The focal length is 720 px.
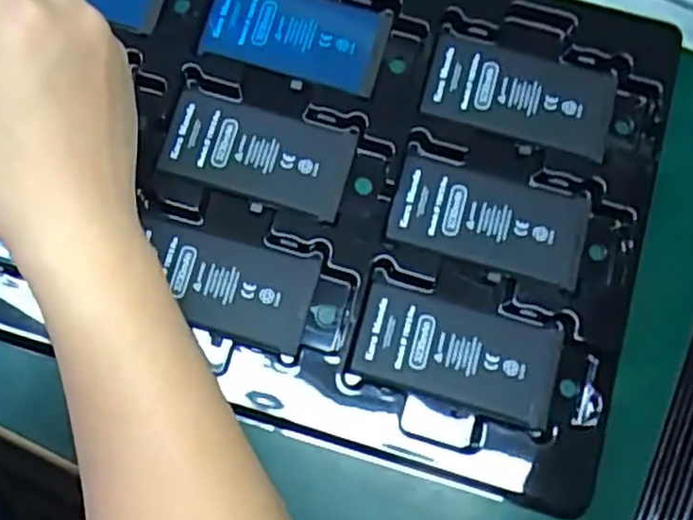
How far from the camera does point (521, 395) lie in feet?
1.044

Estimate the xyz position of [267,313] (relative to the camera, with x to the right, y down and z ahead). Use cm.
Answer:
(-3.5, 2.4, 31.5)

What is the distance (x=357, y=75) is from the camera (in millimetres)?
341

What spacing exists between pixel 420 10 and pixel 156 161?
0.143 metres

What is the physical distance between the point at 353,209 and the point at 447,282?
53 millimetres

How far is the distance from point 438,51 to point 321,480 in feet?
0.662

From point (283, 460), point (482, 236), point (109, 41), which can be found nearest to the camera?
point (109, 41)

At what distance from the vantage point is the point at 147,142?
0.320 metres

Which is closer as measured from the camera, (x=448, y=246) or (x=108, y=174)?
(x=108, y=174)

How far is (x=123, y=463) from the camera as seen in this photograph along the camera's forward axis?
23.5 cm

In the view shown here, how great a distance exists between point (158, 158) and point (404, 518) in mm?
190

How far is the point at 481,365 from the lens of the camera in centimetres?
32.0

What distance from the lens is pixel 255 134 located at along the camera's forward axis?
13.05 inches

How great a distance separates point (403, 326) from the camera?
32.0 cm

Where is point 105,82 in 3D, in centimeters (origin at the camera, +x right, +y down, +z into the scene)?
(-8.7, -6.4, 25.2)

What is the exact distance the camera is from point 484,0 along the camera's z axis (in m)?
0.349

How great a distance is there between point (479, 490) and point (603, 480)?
0.051 meters

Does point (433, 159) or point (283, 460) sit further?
point (433, 159)

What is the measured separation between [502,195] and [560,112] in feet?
0.162

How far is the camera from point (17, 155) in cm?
23.0

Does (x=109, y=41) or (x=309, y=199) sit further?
(x=309, y=199)

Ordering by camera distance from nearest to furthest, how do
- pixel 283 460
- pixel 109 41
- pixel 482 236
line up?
1. pixel 109 41
2. pixel 283 460
3. pixel 482 236

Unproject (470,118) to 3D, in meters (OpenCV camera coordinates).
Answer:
(0.056, -0.065, 0.345)
